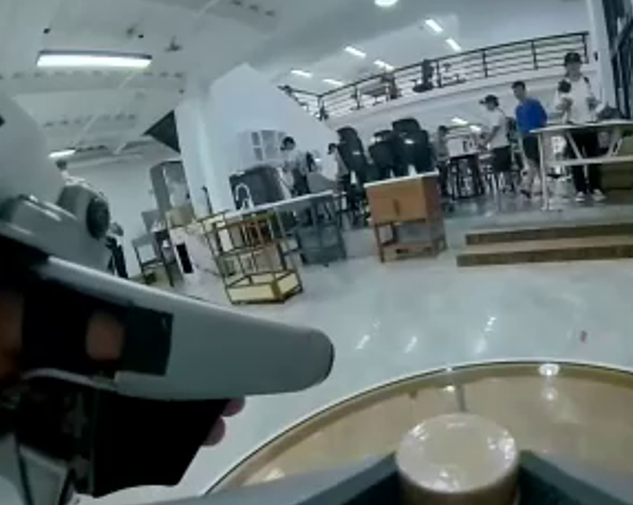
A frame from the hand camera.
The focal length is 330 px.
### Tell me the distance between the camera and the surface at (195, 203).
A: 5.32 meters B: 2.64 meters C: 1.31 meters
A

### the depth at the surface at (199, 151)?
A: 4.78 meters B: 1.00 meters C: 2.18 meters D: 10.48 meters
A

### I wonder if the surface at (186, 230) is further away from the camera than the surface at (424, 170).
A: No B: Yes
B

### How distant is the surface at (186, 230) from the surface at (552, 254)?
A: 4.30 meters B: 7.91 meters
A

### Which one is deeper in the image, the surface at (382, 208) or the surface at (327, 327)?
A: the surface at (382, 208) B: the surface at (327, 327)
A

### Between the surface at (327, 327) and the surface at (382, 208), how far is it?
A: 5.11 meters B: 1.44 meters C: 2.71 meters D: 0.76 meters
B

